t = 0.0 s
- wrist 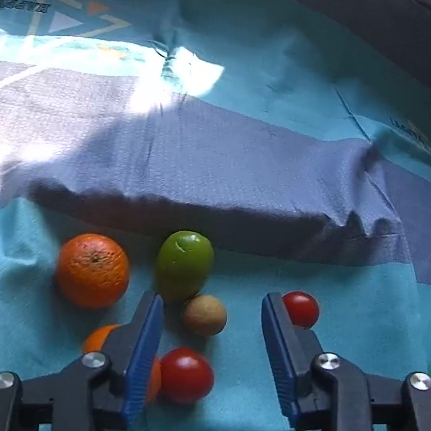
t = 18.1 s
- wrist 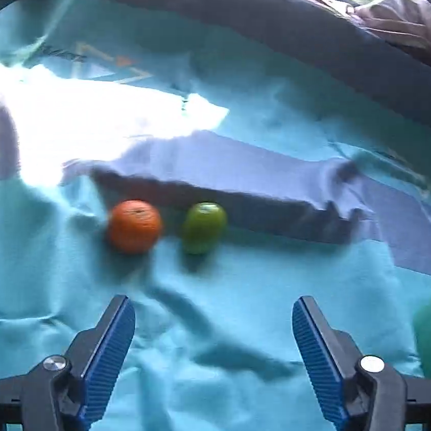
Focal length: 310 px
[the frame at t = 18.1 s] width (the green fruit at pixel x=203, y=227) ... 4 cm
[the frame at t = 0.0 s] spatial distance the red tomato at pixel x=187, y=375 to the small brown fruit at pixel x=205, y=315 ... 4 cm
